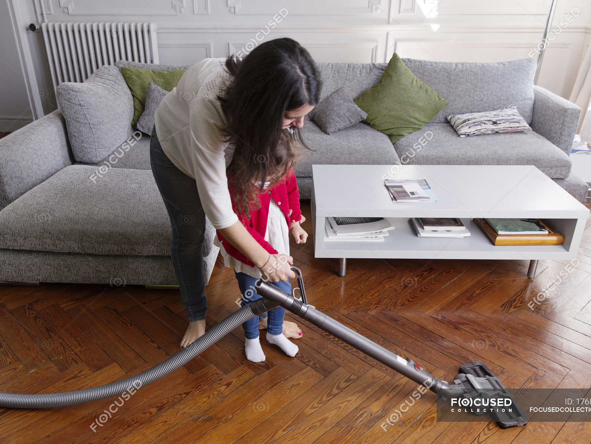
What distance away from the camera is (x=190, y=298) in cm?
155

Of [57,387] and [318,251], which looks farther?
[318,251]

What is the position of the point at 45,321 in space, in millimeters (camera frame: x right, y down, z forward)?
(-893, 355, 1717)

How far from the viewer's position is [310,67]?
925mm

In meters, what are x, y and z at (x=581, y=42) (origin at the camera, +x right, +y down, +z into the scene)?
(2.10, -1.31, 3.50)

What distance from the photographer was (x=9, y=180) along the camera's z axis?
1.84m

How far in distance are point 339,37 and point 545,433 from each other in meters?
2.82

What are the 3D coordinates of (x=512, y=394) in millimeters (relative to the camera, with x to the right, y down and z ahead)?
(647, 515, 1426)

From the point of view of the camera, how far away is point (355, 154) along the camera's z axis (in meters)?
2.53

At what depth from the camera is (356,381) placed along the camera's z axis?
148 centimetres

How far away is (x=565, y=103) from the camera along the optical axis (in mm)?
2668

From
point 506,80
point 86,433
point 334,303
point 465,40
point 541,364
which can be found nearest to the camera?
point 86,433

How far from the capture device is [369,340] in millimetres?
1315

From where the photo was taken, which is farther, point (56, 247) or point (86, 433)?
point (56, 247)

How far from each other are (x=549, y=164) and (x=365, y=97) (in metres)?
1.07

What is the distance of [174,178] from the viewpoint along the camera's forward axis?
50.9 inches

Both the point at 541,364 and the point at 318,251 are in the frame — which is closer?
the point at 541,364

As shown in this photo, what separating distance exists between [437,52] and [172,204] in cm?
275

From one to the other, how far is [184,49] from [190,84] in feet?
8.68

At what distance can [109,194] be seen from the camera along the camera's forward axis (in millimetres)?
1900

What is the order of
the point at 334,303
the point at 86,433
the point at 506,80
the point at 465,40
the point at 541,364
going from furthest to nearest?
the point at 465,40
the point at 506,80
the point at 334,303
the point at 541,364
the point at 86,433

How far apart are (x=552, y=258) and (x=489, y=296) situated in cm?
28

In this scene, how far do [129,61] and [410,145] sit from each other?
1807 millimetres
